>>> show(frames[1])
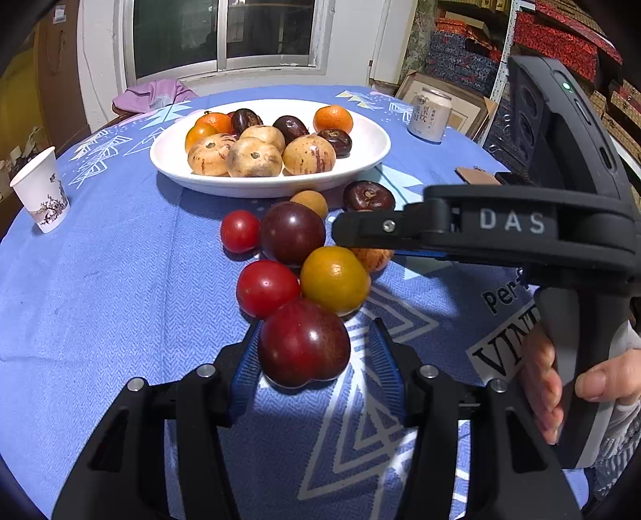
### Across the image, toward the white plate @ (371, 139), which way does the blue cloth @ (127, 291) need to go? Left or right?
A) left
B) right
B)

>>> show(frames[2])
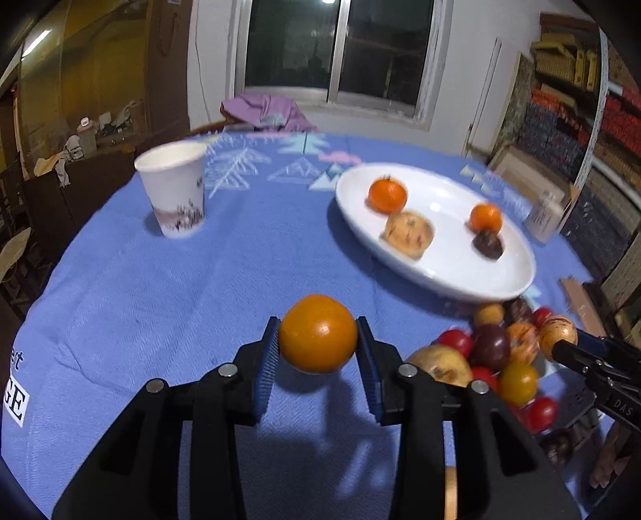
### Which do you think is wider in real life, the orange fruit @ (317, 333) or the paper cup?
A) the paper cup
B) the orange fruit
A)

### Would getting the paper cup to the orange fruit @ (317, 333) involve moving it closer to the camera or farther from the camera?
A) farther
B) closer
B)

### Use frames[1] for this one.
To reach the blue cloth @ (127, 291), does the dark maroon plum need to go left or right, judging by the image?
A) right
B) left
B)

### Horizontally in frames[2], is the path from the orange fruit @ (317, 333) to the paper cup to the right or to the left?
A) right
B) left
B)

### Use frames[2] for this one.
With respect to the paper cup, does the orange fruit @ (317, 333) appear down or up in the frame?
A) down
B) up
A)

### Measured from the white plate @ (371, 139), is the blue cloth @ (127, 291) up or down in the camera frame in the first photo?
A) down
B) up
A)

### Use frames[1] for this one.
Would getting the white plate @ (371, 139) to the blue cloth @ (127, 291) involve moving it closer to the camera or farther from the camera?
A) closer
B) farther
A)

